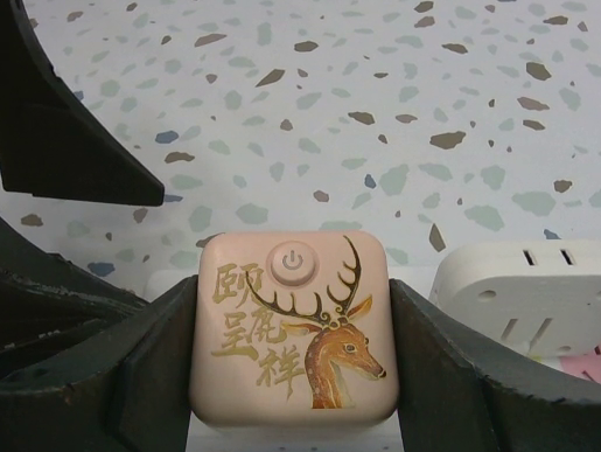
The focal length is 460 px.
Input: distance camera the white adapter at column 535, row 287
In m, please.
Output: 0.15 m.
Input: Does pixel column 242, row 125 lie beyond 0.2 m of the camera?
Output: Yep.
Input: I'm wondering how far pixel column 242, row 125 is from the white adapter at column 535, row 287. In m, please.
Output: 0.22 m.
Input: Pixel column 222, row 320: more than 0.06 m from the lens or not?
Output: Yep.
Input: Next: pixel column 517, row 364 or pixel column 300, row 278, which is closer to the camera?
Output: Pixel column 517, row 364.
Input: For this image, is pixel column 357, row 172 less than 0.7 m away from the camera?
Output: Yep.
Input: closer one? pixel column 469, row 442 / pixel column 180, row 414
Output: Pixel column 469, row 442.
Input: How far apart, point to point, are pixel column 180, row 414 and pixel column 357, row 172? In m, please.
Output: 0.20 m.
